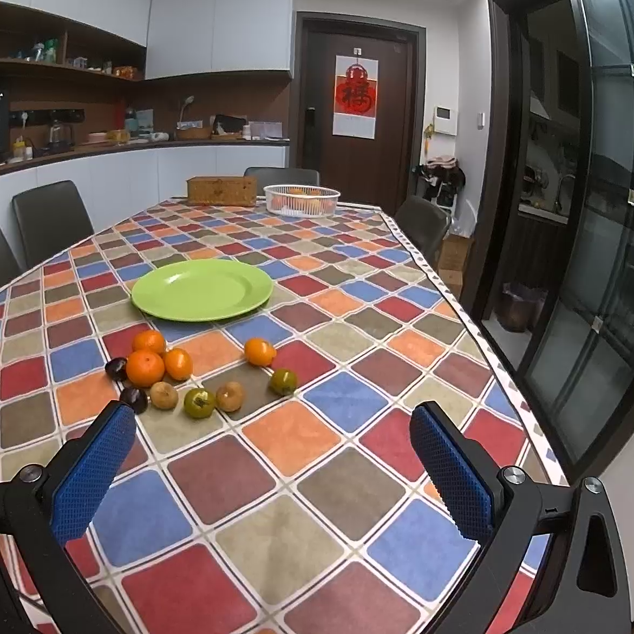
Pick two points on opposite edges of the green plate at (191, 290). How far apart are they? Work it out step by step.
Actual size ≈ 21.7 cm
Opposite edges: (132, 296), (273, 284)
Size in the image = √((273 − 132)² + (296 − 284)²) = 142 px
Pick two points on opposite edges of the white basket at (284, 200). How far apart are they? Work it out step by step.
Actual size ≈ 23.3 cm
Opposite edges: (266, 201), (337, 201)
Size in the image = 337 − 266 = 71 px
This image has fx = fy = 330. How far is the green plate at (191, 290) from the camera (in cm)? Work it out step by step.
Depth = focal length × actual size ÷ size in the image = 330 × 21.7 ÷ 142 = 50.4 cm
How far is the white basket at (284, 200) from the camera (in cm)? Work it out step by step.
Depth = focal length × actual size ÷ size in the image = 330 × 23.3 ÷ 71 = 108.3 cm
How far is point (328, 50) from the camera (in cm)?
200.9
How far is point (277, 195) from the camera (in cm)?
101.4
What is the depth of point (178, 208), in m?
1.13
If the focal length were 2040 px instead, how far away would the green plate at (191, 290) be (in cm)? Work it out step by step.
Depth = focal length × actual size ÷ size in the image = 2040 × 21.7 ÷ 142 = 311.7 cm
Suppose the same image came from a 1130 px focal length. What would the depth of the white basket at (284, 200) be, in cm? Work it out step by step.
Depth = focal length × actual size ÷ size in the image = 1130 × 23.3 ÷ 71 = 370.8 cm
